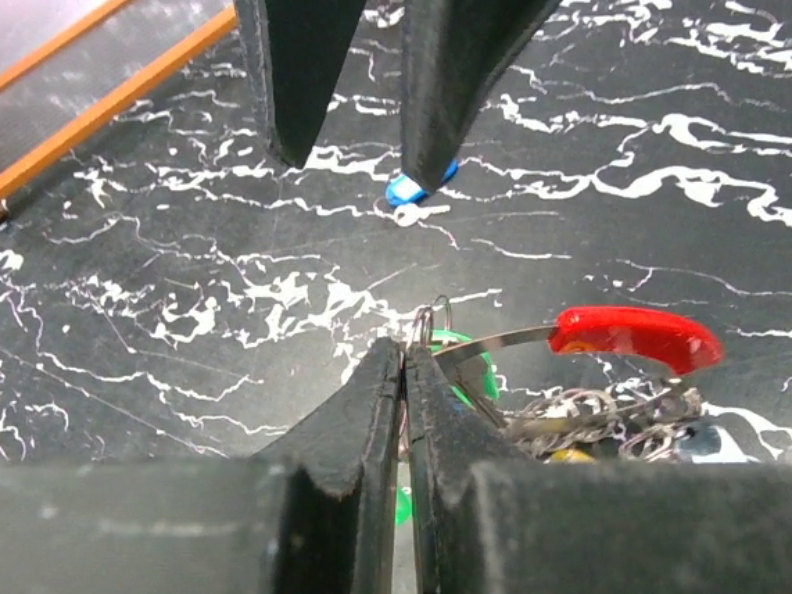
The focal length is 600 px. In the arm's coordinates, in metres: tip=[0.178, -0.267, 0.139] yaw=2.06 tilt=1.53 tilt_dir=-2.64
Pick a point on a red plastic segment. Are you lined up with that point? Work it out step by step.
Red plastic segment: pixel (624, 331)
Going straight down, the gripper lands at: (486, 504)
Offset right in the picture ~ 0.056 m
Offset up in the picture ~ 0.012 m
Picture right, in the arm's axes = (cos(yaw), sin(yaw)) = (cos(2.06), sin(2.06)) = (-0.470, 0.883)
Picture up, in the arm's axes = (-sin(yaw), cos(yaw)) = (-0.883, -0.470)
Move = offset right * picture right + offset up * picture up = 0.056 * (-0.470, 0.883) + 0.012 * (-0.883, -0.470) = (-0.037, 0.044) m
Goal = tip + move = (0.178, -0.267) + (-0.037, 0.044) = (0.141, -0.223) m
Length of the move = sqrt((-0.037)**2 + 0.044**2) = 0.057 m
Lined up (within 0.02 m)? 0.057 >= 0.02, so no
